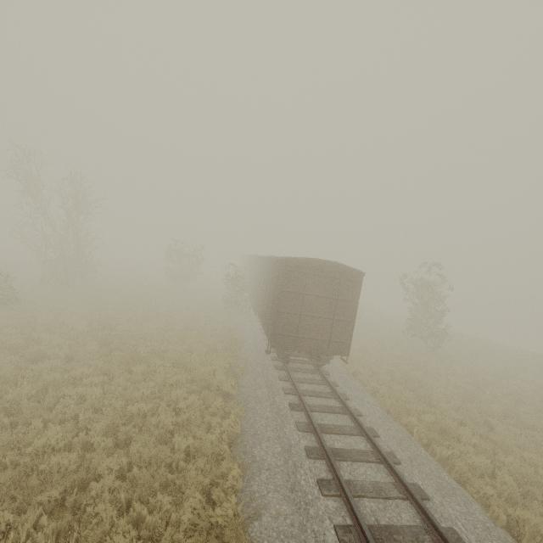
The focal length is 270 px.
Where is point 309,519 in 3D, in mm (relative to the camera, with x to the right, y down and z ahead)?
(713, 4688, 5129)

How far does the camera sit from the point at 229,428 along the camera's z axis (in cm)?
755

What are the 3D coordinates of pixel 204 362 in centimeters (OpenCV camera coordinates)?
(-307, 415, 1236)

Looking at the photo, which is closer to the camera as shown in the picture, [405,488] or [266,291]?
[405,488]

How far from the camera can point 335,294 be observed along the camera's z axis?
11.4 m

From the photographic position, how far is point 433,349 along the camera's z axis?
20.4m

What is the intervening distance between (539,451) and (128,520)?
12.4 metres

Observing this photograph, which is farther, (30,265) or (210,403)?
(30,265)

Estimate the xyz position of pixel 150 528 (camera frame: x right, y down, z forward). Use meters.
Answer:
(-2.21, 4.70, 4.97)

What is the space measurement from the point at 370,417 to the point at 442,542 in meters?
4.21

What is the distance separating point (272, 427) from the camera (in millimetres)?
7938

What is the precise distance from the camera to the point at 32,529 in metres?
4.46

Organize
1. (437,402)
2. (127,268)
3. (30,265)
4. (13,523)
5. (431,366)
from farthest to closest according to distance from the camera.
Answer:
(127,268)
(30,265)
(431,366)
(437,402)
(13,523)

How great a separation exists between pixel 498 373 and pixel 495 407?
8.80 m

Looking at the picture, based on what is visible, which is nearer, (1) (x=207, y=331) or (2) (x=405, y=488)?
(2) (x=405, y=488)

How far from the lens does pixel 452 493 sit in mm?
6539

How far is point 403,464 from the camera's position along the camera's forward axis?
23.1ft

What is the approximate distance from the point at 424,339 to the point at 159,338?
62.0 ft

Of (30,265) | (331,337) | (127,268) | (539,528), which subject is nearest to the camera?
(539,528)

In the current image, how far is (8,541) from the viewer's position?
429 centimetres

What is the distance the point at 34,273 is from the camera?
2581cm
